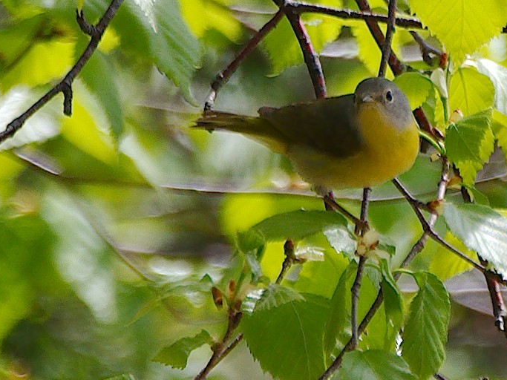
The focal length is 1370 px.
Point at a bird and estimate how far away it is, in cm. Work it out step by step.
Location: (335, 134)
Opposite edges: (193, 125), (418, 138)
Apparent span = √((418 − 193)² + (138 − 125)²) = 225 px
Real span ≈ 10.9 cm
Distance from the camera = focal length × real span ÷ apparent span = 1370 × 10.9 ÷ 225 = 66.4 cm
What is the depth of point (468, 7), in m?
0.542
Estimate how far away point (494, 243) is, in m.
0.507
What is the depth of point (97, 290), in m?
0.736
